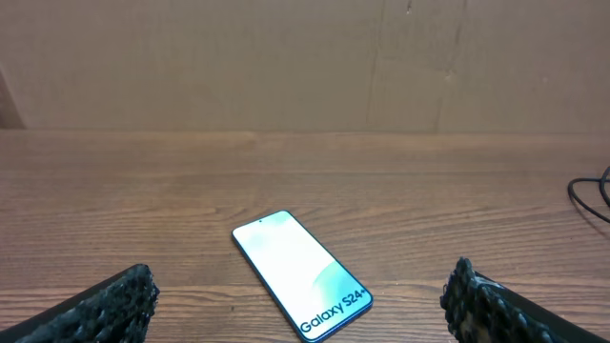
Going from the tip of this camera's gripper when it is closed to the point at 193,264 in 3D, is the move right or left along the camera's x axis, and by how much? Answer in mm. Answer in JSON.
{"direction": "left", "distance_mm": 114}

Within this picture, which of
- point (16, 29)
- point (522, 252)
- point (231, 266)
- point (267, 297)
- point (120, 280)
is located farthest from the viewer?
point (16, 29)

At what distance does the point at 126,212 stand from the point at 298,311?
10.08 inches

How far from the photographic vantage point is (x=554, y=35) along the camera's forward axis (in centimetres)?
55.4

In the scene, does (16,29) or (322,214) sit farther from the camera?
(16,29)

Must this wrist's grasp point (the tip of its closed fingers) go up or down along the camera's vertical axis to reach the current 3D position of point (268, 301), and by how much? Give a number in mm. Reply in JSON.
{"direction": "down", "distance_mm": 83}

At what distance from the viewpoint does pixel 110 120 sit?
0.590 metres

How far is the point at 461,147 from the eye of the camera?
1.874 ft

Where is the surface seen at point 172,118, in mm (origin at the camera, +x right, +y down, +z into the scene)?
(-256, -103, 596)

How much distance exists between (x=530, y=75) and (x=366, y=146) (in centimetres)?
35.1

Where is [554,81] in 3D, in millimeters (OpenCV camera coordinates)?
(483, -176, 595)

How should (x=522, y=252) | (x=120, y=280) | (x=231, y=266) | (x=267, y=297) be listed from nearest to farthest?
(x=120, y=280) → (x=267, y=297) → (x=231, y=266) → (x=522, y=252)

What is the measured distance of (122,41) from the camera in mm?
522

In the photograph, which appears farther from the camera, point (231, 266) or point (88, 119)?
point (88, 119)

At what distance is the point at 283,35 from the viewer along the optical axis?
53.4 centimetres

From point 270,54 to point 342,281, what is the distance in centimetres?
41.6

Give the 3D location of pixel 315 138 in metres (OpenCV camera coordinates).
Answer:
(0.017, -0.063, 0.585)

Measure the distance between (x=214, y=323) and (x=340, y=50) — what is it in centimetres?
47.2

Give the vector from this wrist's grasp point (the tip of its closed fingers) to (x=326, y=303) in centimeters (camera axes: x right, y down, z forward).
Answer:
(1.9, 8.1, 17.4)

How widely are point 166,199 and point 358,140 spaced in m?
0.346

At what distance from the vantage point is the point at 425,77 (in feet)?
1.911

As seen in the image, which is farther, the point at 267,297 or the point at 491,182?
the point at 491,182

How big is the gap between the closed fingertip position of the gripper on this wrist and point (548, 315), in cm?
6.1

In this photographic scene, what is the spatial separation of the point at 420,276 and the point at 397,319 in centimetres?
5.8

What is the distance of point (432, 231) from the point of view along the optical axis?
0.367m

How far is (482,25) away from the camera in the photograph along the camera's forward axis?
1.774 ft

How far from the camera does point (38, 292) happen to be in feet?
0.923
